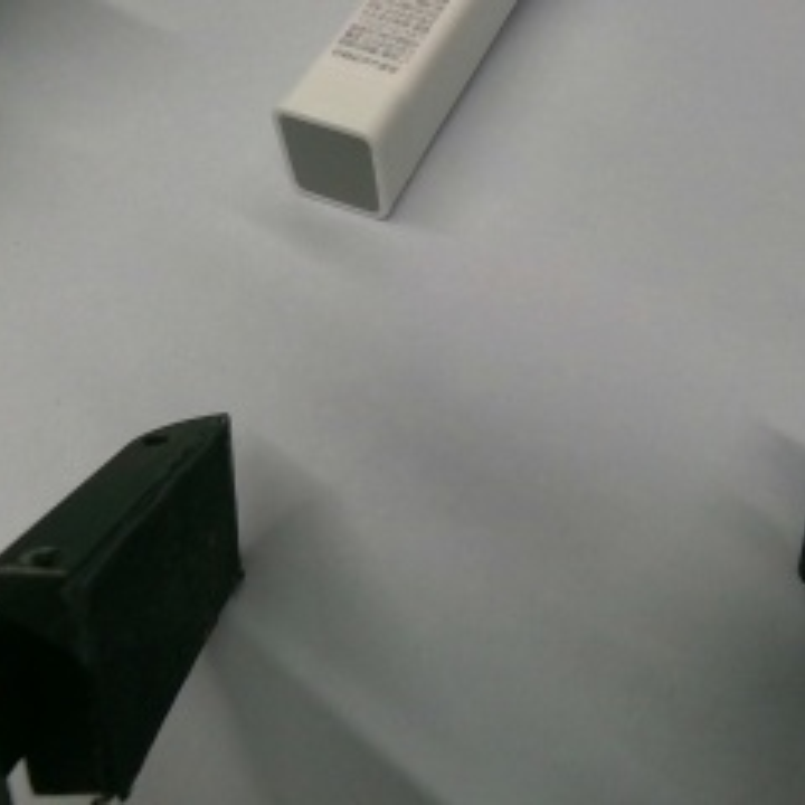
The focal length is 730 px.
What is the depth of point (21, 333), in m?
0.12
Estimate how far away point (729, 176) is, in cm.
13.5
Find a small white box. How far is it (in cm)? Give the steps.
Position in the image: (394, 88)
Edges: (329, 48), (447, 119)
Size in pixels = √((447 - 329)² + (119 - 48)²) = 138 px
Actual size ≈ 2.4 cm
Depth = focal length × actual size / size in pixels = 730 × 2.4 / 138 = 12.7 cm
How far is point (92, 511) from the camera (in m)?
0.06
